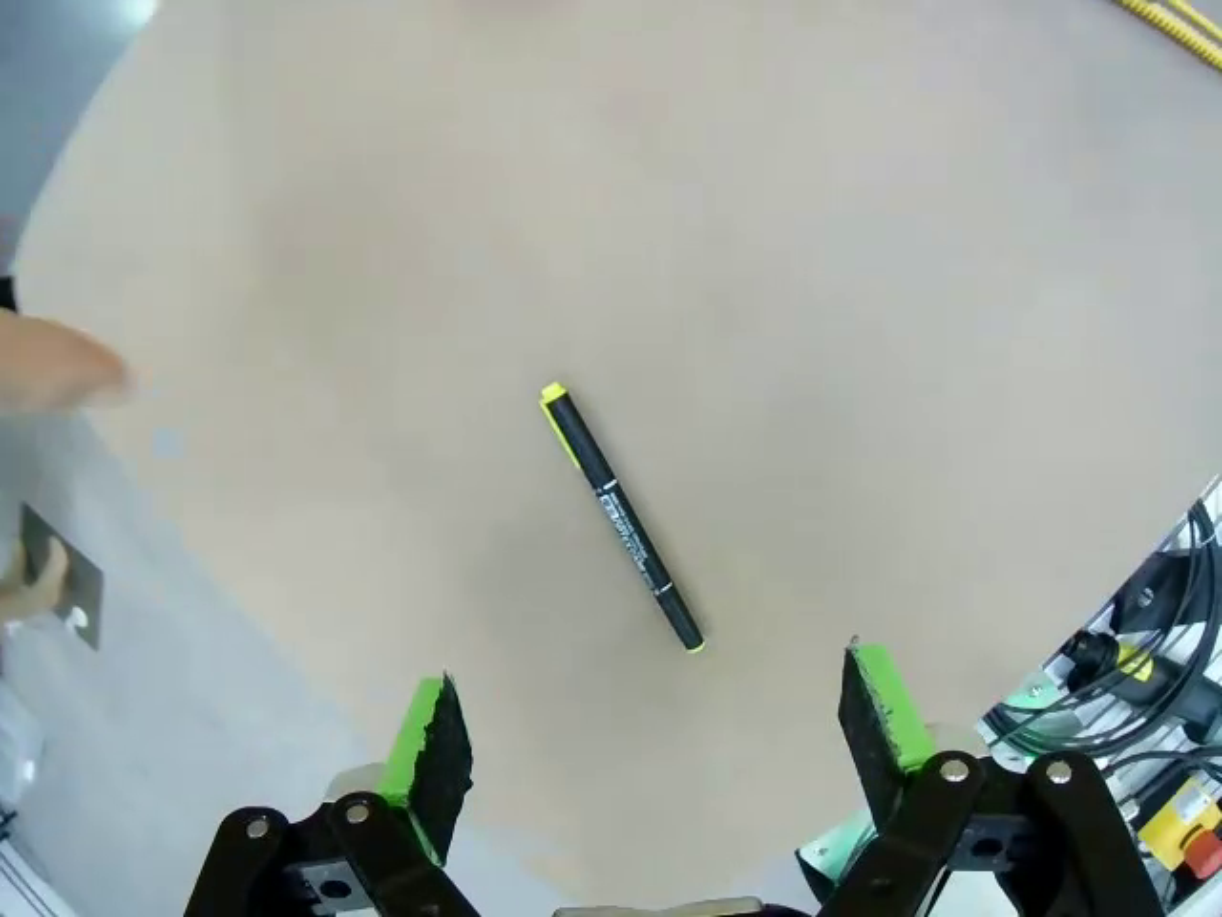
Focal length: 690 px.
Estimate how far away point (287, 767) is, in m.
1.46
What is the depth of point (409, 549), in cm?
31.8
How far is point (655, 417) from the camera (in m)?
0.29
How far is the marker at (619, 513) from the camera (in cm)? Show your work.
True span ≈ 13.5 cm
Opposite edges: (547, 386), (698, 652)
Span in the image = √((698 − 547)² + (652 − 386)²) = 306 px
Depth = focal length × true span ÷ span in the image = 690 × 13.5 ÷ 306 = 30.4 cm
